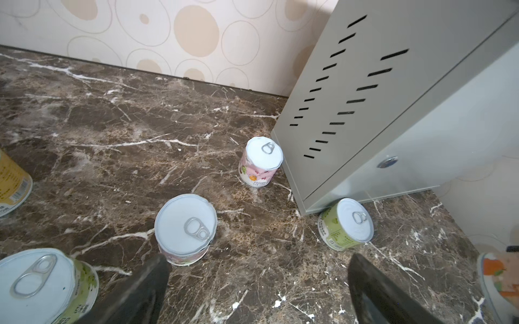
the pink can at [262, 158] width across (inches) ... 2.6
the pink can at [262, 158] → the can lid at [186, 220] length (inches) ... 6.4
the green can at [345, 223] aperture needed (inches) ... 3.8
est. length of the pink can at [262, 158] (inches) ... 3.7
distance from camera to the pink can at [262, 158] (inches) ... 13.2
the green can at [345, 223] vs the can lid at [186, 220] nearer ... can lid
